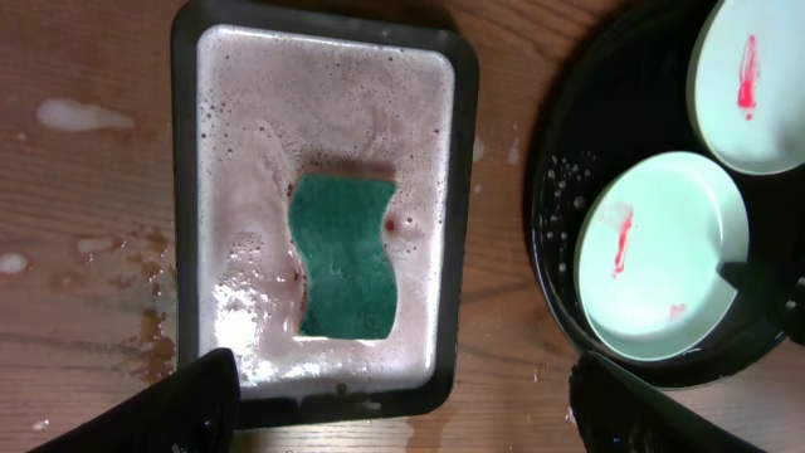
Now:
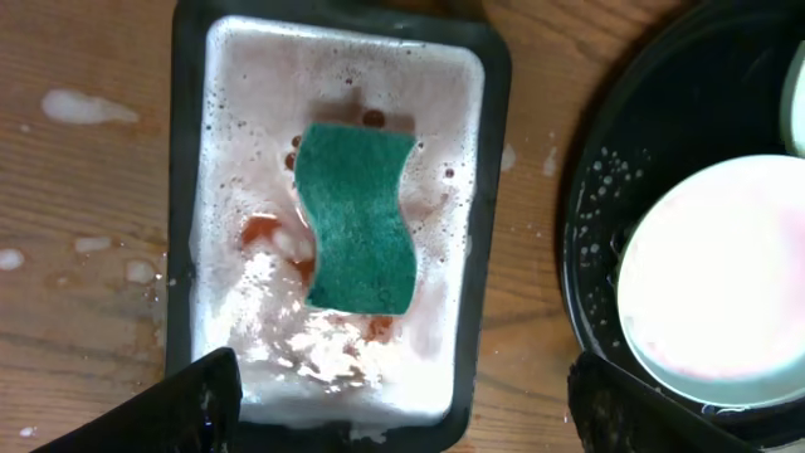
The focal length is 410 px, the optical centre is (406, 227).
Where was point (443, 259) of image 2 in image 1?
[423, 243]
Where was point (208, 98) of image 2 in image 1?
[200, 104]
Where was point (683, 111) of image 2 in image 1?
[626, 103]
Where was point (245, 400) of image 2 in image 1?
[250, 384]
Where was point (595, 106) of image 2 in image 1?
[551, 100]
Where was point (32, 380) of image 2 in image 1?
[41, 377]
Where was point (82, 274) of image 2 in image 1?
[85, 274]
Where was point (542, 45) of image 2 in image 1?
[504, 47]
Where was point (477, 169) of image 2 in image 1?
[450, 160]
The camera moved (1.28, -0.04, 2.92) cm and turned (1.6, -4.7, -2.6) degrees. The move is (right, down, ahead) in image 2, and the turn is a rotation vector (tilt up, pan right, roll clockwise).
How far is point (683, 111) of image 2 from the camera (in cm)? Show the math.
Match in image 1: (626, 103)
Lens distortion: small
With the camera's turn undone = (626, 103) rotated by (-1.6, 4.7, 2.6) degrees = (675, 121)
Shift in y = 121 - 111 = 10 px
Pixels from centre = 121 - 227 = -106 px
Depth = (focal length × move down - pixels from centre × move ahead) / shift = (410 × (-0.04) - (-106) × 2.92) / 10 = (-16.4 - (-309.52)) / 10 = 293.12 / 10 = 29.3 cm
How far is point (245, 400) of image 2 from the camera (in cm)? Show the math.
Match in image 1: (250, 384)
Lens distortion: small
With the camera's turn undone = (250, 384) rotated by (-1.6, 4.7, 2.6) degrees = (279, 386)
Shift in x = 279 - 245 = 34 px
Pixels from centre = 279 - 406 = -127 px
Depth = (focal length × move right - pixels from centre × move ahead) / shift = (410 × 1.28 - (-127) × 2.92) / 34 = (524.8 - (-370.84)) / 34 = 895.64 / 34 = 26.3 cm
